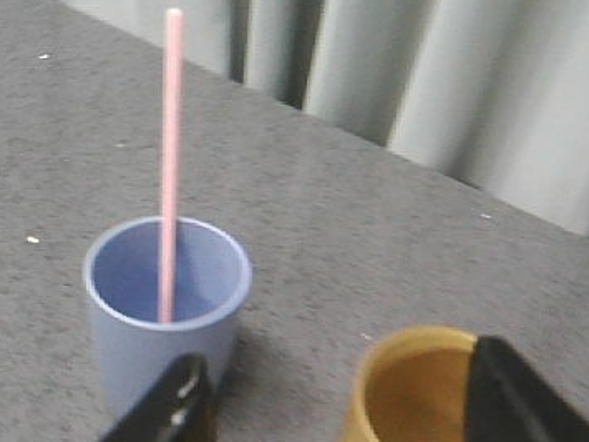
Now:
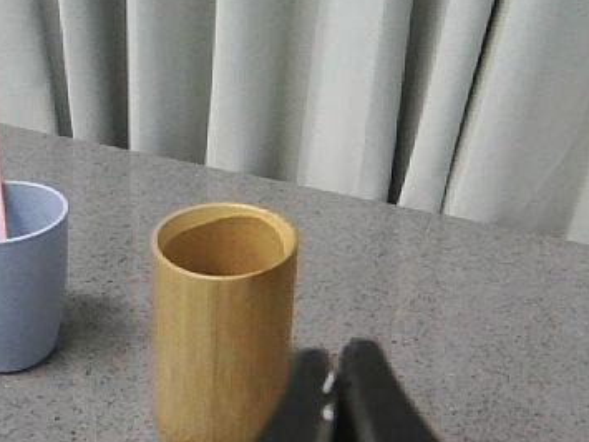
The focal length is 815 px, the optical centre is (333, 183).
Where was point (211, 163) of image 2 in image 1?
[396, 148]
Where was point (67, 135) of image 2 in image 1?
[240, 80]
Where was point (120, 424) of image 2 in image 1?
out of view
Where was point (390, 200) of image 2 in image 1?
out of view
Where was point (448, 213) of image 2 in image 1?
out of view
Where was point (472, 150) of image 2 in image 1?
out of view
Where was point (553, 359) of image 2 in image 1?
out of view
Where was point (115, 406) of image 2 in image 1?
out of view
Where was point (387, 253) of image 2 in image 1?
out of view
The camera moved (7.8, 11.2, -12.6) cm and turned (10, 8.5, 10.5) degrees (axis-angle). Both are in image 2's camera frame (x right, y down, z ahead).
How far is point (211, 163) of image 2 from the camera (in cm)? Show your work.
In image 1: (396, 148)
Lens distortion: small
Without the rotation = (396, 148) rotated by (-10, -8.5, -10.5) degrees = (281, 290)
Disparity in y = 290 - 163 = 127 px
Pixels from centre = 290 - 183 = 107 px
Depth = (focal length · move down - pixels from centre · move ahead) / disparity = (815 · 11.2 - 107 · (-12.6)) / 127 = (9128 - (-1348.2)) / 127 = 10476.2 / 127 = 82.5 cm
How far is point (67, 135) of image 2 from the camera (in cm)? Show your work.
In image 1: (240, 80)
Lens distortion: small
Without the rotation = (240, 80) rotated by (-10, -8.5, -10.5) degrees = (111, 252)
Disparity in y = 252 - 135 = 117 px
Pixels from centre = 252 - 183 = 69 px
Depth = (focal length · move down - pixels from centre · move ahead) / disparity = (815 · 11.2 - 69 · (-12.6)) / 117 = (9128 - (-869.4)) / 117 = 9997.4 / 117 = 85.4 cm
